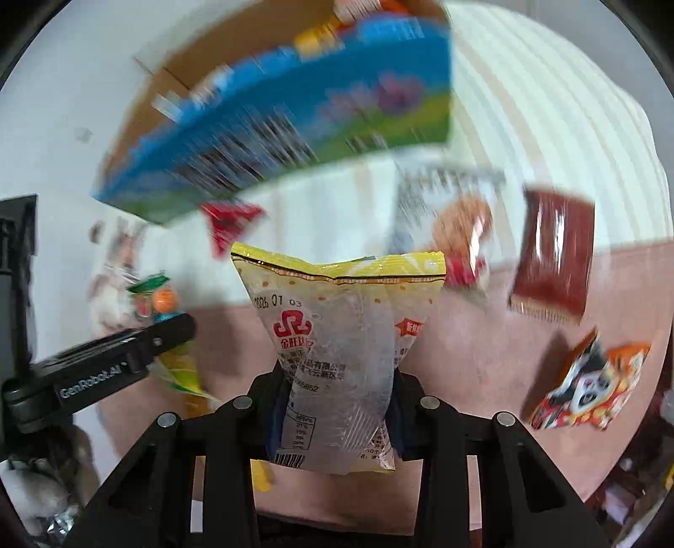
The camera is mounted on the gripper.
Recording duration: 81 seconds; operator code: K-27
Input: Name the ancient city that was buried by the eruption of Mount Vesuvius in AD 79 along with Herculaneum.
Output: The city was Pompeii.
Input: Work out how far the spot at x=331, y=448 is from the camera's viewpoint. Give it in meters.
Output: Approx. 0.090 m.
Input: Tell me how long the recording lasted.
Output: The recording lasted 81 seconds.
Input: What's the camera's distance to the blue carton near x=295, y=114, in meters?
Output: Approx. 0.123 m.
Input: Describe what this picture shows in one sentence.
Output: A black gripper holds a crinkly snack packet above a table scattered with other small wrapped snacks, with an open cardboard box behind them.
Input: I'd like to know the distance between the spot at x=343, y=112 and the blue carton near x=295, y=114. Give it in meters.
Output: Approx. 0.028 m.
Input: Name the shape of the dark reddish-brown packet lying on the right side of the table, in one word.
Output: Rectangular
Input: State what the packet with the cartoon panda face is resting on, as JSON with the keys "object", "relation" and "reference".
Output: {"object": "packet with a cartoon panda face", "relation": "on", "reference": "table"}
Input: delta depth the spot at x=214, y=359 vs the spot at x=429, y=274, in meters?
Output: Approx. 0.126 m.
